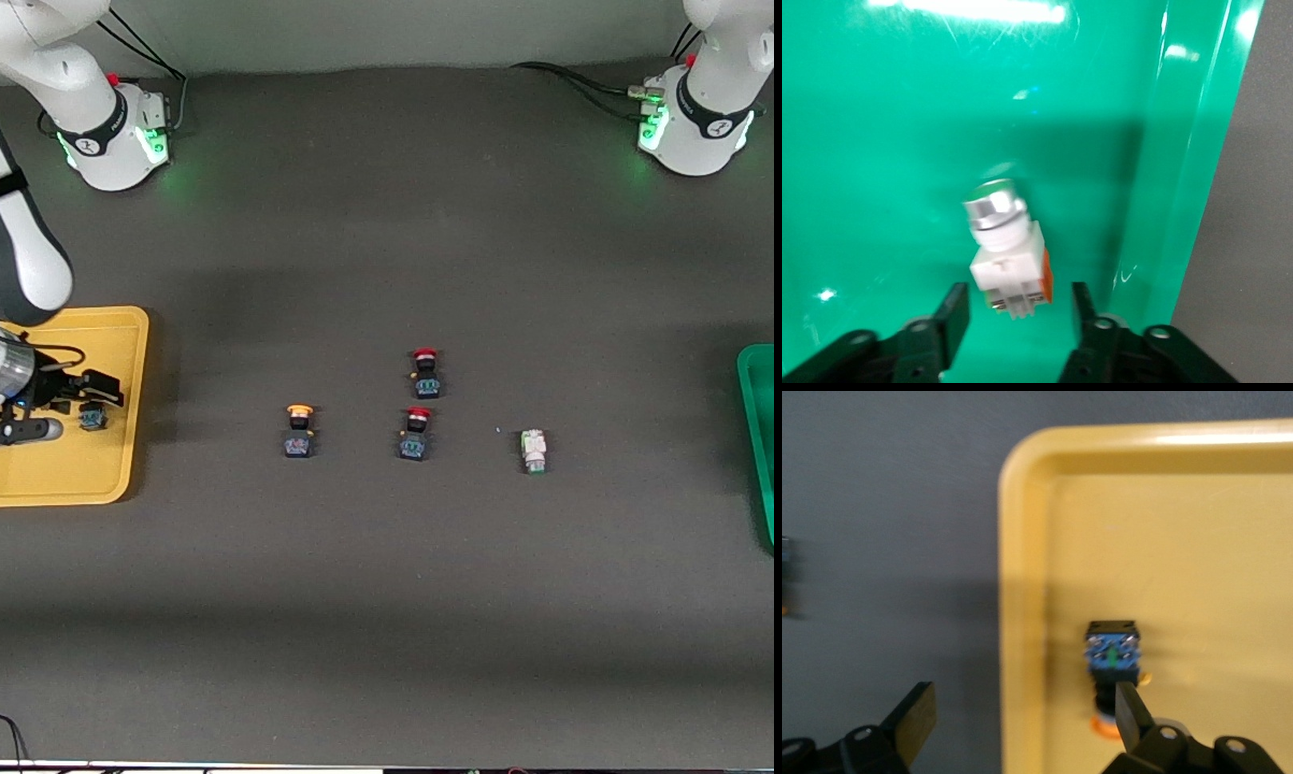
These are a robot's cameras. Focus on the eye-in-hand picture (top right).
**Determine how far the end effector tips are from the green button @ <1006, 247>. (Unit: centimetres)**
4.4

